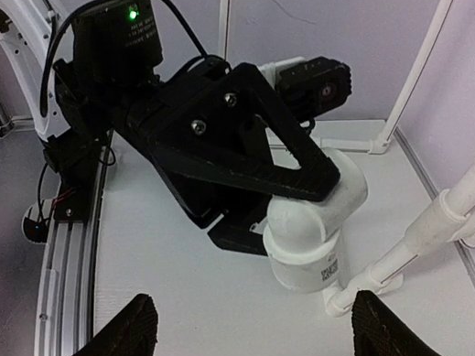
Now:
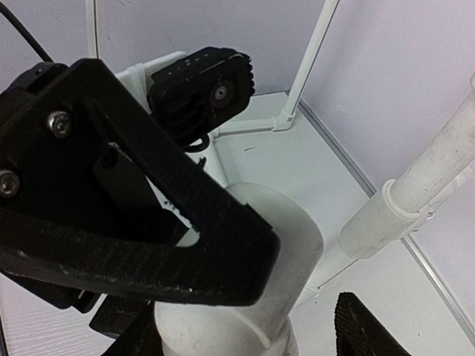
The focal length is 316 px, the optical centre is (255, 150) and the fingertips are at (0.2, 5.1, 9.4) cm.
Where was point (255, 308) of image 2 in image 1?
[321, 208]
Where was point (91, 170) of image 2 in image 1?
[237, 130]
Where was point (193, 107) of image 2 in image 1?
[306, 98]
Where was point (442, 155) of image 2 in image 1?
out of view
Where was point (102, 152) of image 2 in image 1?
[246, 119]
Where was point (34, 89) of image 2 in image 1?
[211, 76]
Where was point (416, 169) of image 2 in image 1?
[464, 180]
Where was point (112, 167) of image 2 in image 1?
[249, 130]
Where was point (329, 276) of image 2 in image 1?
[392, 271]
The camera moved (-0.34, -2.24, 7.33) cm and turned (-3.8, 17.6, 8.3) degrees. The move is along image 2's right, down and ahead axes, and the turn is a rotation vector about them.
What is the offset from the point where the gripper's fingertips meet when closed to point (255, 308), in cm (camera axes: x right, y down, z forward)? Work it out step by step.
In image 1: (321, 208)
Lens distortion: too large to triangulate
Depth ≈ 6.0 cm
Right of the camera ≈ 0.0 cm
Down from the camera ≈ 3.3 cm
Offset = (right, down, depth) − fingertips = (0.0, 3.3, 6.0) − (0.2, 5.1, 9.4) = (-0.2, -1.8, -3.4) cm
Would the fingertips close on that exact spot? no
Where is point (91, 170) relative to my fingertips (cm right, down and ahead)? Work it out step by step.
In image 1: (237, 130)
Lens distortion: too large to triangulate
Depth ≈ 9.1 cm
Right of the camera ≈ -5.2 cm
Down from the camera ≈ 0.7 cm
Offset = (right, down, depth) − fingertips = (-5.2, 0.7, 9.1) − (0.2, 5.1, 9.4) = (-5.4, -4.4, -0.3) cm
Would the fingertips close on that exact spot? no
